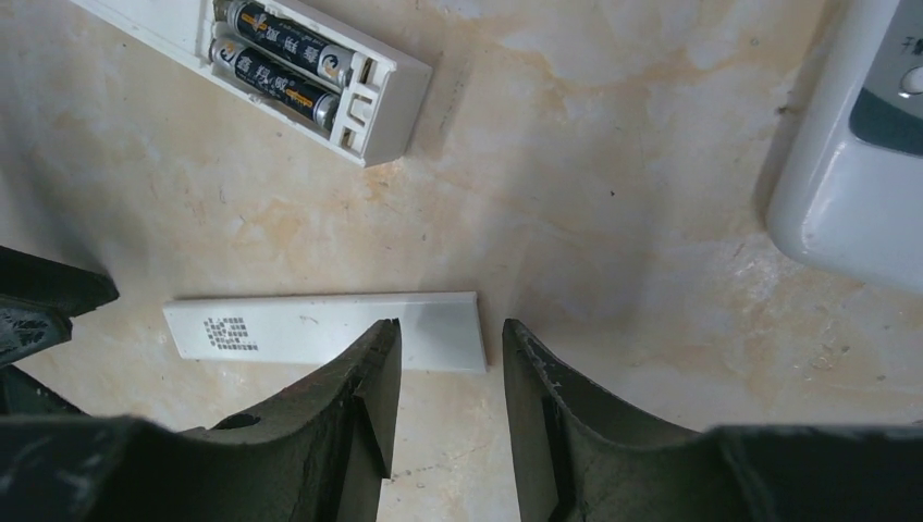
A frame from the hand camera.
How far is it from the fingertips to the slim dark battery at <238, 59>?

9.9 centimetres

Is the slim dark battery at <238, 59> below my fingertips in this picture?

no

